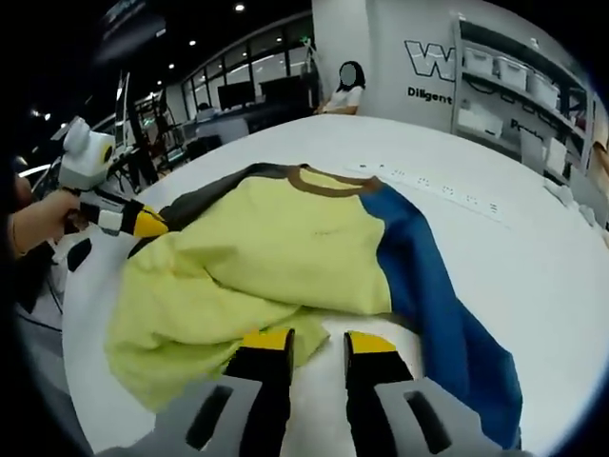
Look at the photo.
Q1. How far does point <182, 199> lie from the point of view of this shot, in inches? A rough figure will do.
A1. 11 inches

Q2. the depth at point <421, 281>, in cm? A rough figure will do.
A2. 12 centimeters

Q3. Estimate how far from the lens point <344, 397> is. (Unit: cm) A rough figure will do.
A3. 9 centimeters

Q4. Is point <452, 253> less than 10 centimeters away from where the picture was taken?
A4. nope

